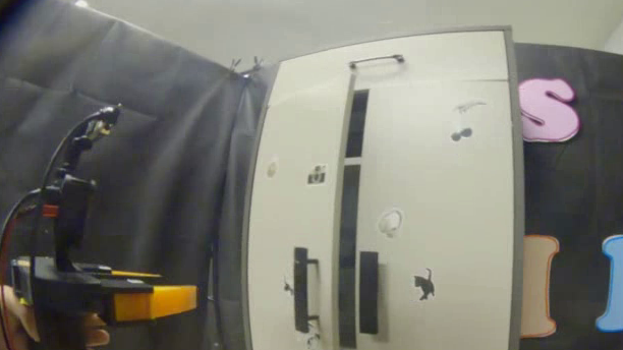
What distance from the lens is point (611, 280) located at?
1.819 ft

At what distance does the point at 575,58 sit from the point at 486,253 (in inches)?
35.11

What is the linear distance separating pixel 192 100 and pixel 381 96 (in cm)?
85.6

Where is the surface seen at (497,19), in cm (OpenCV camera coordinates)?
(119.9, -141.7, 193.8)

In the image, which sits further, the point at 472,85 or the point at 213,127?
the point at 213,127

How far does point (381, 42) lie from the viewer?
68.9 centimetres

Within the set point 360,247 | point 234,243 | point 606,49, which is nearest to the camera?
point 360,247

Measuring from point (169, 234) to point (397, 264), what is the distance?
91.7 centimetres

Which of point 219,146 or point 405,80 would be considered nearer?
point 405,80

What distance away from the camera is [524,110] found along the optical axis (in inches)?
31.48

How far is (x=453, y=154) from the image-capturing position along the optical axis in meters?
0.505

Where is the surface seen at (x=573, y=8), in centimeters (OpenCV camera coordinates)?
(159.9, -151.8, 151.3)

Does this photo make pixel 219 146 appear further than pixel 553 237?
Yes

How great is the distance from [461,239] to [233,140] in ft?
3.406

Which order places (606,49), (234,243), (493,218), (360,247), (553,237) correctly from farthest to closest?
(606,49) > (234,243) > (553,237) > (360,247) > (493,218)

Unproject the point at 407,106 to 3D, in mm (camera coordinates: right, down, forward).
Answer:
(168, -148, 580)

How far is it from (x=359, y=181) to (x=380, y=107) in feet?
0.556

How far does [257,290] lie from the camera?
0.625m

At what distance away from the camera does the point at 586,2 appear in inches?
55.07

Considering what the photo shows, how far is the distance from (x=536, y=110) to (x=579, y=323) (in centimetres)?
73.7

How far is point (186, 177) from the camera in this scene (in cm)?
114.6

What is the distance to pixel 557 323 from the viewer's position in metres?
0.610

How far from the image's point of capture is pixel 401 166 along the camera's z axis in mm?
545
